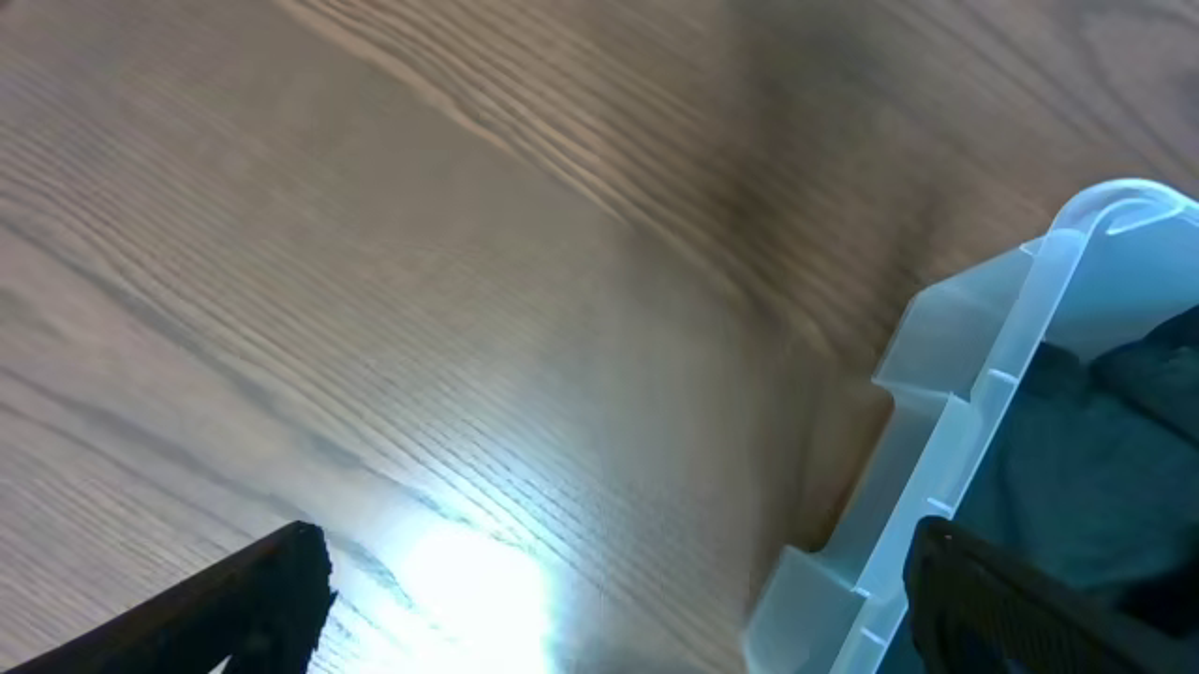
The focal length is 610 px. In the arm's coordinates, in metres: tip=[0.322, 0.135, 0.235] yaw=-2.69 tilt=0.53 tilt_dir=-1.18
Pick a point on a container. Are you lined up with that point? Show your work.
Container: at (1126, 234)
Spot straight below the gripper: (585, 430)
Gap right in the picture ≈ 0.204 m
Gap up in the picture ≈ 0.084 m
Picture right, in the arm's axes = (cos(yaw), sin(yaw)) = (cos(-2.69), sin(-2.69)) = (-0.900, -0.436)
Picture up, in the arm's axes = (-sin(yaw), cos(yaw)) = (0.436, -0.900)
Move = gap right × picture right + gap up × picture up = 0.204 × (-0.900, -0.436) + 0.084 × (0.436, -0.900) = (-0.147, -0.165) m
New position = tip + move = (0.322, 0.135) + (-0.147, -0.165) = (0.175, -0.030) m
Distance to move = √((-0.147)² + (-0.165)²) = 0.221 m
Lined up (within 0.02 m)? 0.221 ≥ 0.02, so no
